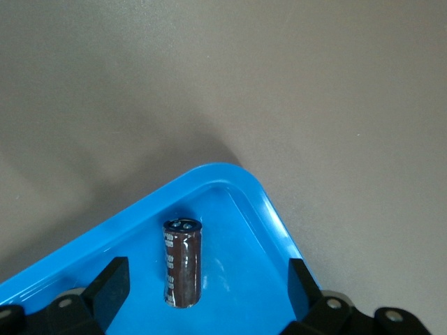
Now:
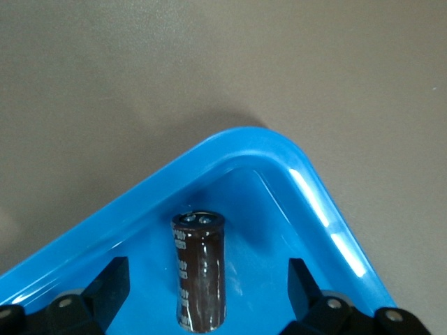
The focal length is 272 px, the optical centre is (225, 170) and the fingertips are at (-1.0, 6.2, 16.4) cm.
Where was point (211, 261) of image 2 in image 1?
[191, 256]
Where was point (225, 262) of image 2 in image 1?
[201, 257]
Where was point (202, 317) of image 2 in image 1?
[183, 297]
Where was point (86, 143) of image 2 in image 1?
[99, 165]
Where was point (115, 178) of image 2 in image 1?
[120, 192]
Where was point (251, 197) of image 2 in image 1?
[223, 209]
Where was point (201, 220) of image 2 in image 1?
[185, 226]
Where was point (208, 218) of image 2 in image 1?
[190, 224]
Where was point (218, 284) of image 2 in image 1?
[195, 272]
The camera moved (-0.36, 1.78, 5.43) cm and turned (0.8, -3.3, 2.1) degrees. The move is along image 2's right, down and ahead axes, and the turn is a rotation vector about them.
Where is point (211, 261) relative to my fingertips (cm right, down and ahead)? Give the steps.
In image 1: (191, 256)
Lens distortion: small
With the camera's turn undone = (191, 256) rotated by (-0.8, 3.3, -2.1) degrees = (210, 261)
Disparity in x = 210 - 211 = -1 px, too small to triangulate
Depth ≈ 14.0 cm
Right of the camera = (x - centre x) · depth / focal length = (211 - 225) · 14.0 / 272 = -0.7 cm
Down from the camera = (y - centre y) · depth / focal length = (261 - 170) · 14.0 / 272 = 4.7 cm
From the fingertips = (right, down, depth) - fingertips = (-0.7, 4.7, 14.0) - (-1.0, 6.2, 16.4) = (0.3, -1.5, -2.4) cm
Is that point where the fingertips would close? maybe
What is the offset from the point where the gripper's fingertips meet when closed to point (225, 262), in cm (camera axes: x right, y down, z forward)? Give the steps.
In image 1: (201, 257)
Lens distortion: small
With the camera's turn undone = (201, 257) rotated by (-0.8, 3.3, -2.1) degrees = (220, 261)
Disparity in x = 220 - 225 = -5 px, too small to triangulate
Depth ≈ 17.0 cm
Right of the camera = (x - centre x) · depth / focal length = (225 - 225) · 17.0 / 272 = 0.0 cm
Down from the camera = (y - centre y) · depth / focal length = (262 - 170) · 17.0 / 272 = 5.8 cm
From the fingertips = (right, down, depth) - fingertips = (0.0, 5.8, 17.0) - (-1.0, 6.2, 16.4) = (1.0, -0.4, 0.6) cm
Is that point where the fingertips would close? maybe
